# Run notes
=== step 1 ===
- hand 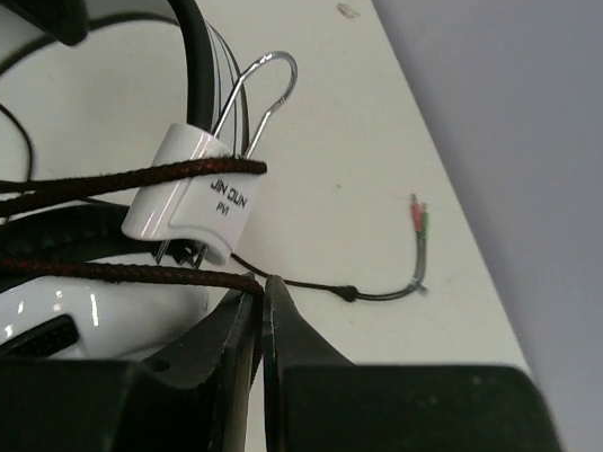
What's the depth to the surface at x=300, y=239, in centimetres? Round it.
~46 cm.
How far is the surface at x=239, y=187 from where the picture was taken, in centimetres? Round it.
~13 cm.
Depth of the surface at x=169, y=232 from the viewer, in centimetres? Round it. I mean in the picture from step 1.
~12 cm.
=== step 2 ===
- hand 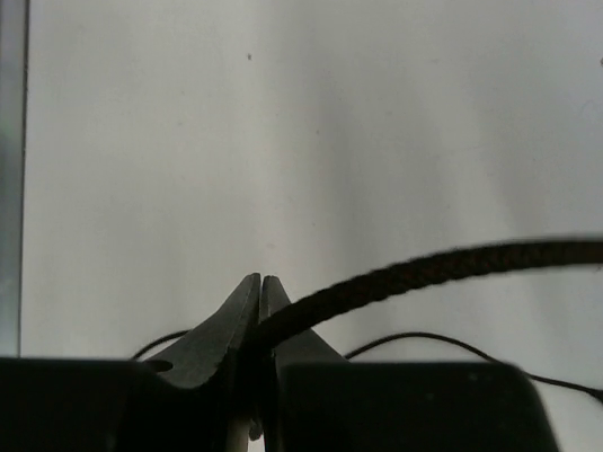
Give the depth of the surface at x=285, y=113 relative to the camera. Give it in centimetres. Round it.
~43 cm.
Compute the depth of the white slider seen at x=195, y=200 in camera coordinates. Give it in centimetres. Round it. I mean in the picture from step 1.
~12 cm.
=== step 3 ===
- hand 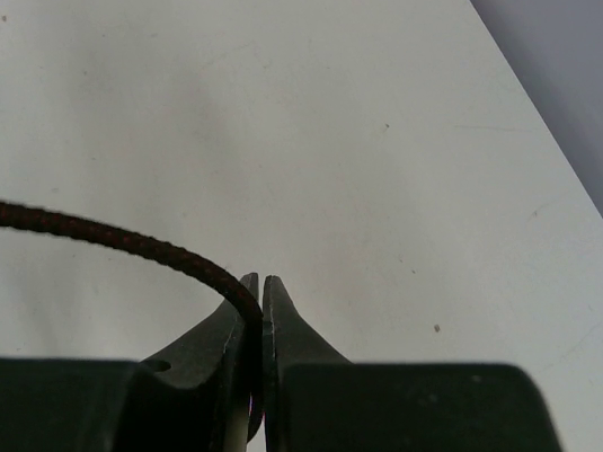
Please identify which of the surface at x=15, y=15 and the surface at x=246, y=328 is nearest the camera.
The surface at x=246, y=328.
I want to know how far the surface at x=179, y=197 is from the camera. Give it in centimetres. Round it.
~41 cm.
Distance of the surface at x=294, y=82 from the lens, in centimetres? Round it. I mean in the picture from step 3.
~46 cm.
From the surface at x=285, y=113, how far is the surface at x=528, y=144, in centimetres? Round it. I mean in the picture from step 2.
~26 cm.
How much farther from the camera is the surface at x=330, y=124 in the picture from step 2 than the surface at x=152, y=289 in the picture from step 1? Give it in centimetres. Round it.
31 cm.
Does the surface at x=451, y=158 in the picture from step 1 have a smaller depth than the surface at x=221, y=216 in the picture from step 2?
Nope.
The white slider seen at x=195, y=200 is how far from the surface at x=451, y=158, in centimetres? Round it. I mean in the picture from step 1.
~52 cm.
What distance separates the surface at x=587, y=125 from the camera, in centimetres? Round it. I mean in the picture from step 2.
~51 cm.
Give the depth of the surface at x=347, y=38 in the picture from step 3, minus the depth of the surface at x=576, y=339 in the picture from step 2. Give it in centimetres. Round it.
6 cm.
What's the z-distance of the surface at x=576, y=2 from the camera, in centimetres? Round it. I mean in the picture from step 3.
~42 cm.
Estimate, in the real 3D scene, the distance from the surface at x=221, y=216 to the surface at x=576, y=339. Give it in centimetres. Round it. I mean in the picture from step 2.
~35 cm.
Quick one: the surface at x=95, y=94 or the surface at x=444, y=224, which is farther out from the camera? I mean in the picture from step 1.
The surface at x=444, y=224.
